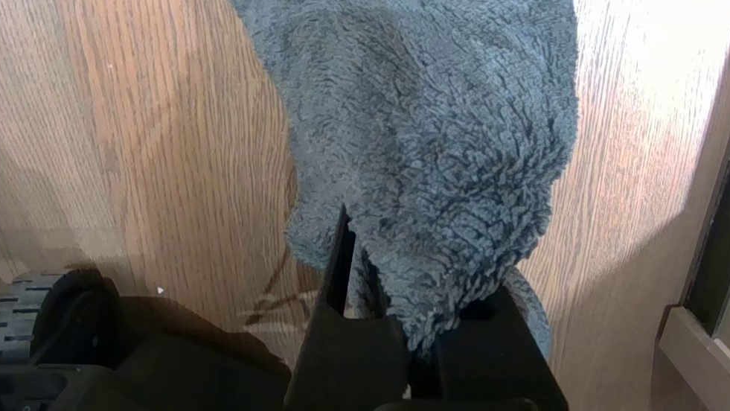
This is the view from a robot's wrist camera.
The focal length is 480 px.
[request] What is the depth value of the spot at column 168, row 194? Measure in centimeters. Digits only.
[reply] 48.6
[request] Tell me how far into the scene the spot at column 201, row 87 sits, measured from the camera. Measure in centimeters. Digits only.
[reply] 43.7
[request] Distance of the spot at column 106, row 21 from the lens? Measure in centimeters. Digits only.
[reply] 40.9
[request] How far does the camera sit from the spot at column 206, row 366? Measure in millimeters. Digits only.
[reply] 496
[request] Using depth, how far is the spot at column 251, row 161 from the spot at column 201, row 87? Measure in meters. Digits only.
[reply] 0.084
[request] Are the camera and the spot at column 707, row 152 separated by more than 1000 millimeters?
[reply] No.
